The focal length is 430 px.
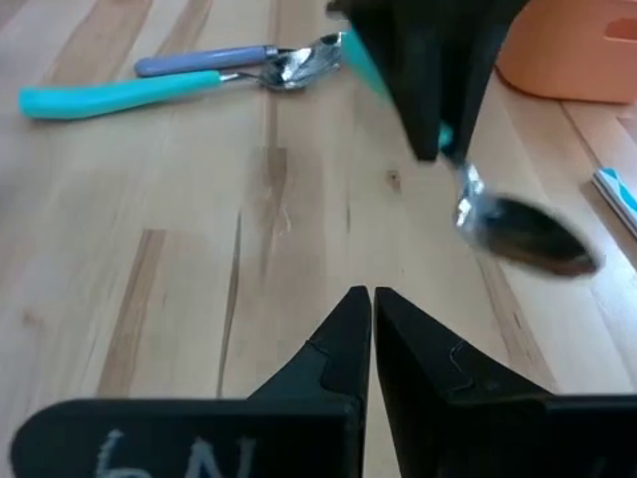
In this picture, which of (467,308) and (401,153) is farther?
(401,153)

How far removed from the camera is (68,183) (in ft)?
0.730

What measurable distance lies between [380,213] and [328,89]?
0.372ft

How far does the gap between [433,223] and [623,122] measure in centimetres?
19.5

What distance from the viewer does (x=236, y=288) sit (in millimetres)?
194

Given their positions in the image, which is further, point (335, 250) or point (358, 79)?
point (358, 79)

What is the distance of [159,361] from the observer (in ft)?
0.561

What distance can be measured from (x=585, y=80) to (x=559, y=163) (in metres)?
0.074

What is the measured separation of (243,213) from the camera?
0.221 meters

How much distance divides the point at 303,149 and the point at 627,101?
0.249 metres

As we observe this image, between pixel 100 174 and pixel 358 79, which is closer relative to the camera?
pixel 100 174

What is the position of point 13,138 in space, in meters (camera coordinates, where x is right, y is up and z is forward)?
(-0.165, 0.054, 0.239)

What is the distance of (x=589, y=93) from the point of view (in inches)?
11.79

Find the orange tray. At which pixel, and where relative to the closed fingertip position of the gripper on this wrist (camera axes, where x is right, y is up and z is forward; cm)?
[607, 53], offset (17.4, 13.9, 16.2)

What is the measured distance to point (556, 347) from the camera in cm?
18.8

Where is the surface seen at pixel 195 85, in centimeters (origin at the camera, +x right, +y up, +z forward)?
(-7.6, 9.5, 26.9)

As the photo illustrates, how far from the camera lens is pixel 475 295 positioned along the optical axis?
0.662 feet

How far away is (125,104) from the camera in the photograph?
0.833ft
